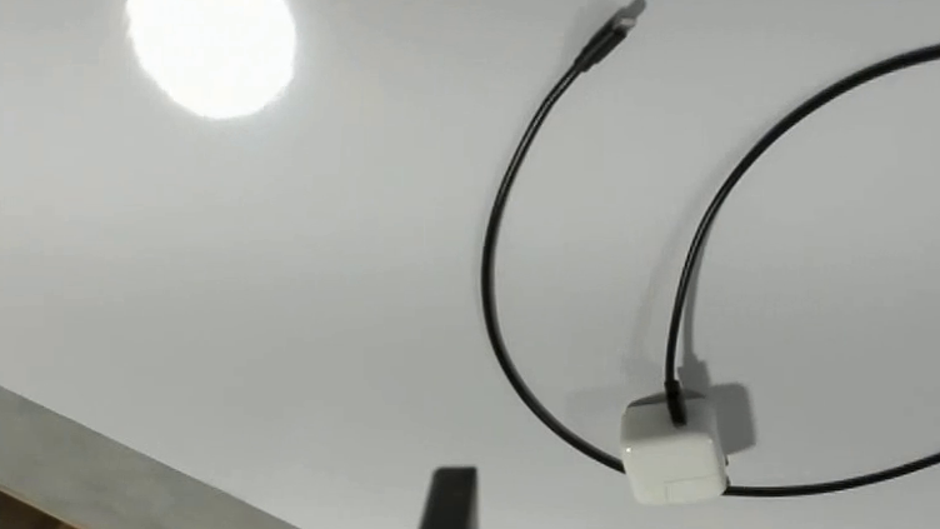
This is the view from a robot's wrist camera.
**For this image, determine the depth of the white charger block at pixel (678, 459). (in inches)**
~16.8 inches.

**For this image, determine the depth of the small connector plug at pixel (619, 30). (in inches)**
~12.6 inches.

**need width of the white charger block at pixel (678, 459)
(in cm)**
~4.6 centimetres.

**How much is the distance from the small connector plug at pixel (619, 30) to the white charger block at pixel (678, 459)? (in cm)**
~19.2 centimetres.

